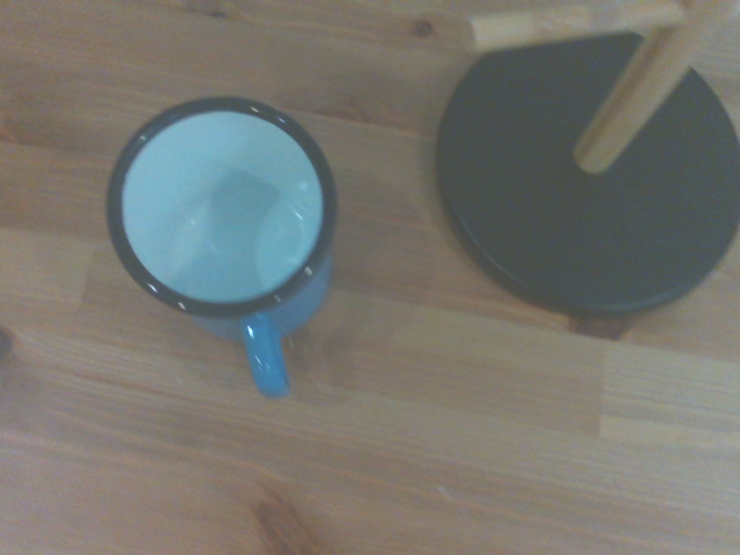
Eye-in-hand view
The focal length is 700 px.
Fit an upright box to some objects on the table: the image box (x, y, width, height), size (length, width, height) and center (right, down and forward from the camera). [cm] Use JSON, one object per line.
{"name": "blue enamel mug", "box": [106, 98, 230, 300], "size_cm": [10.7, 8.9, 8.0], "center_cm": [-5.3, -1.4, 31.7]}

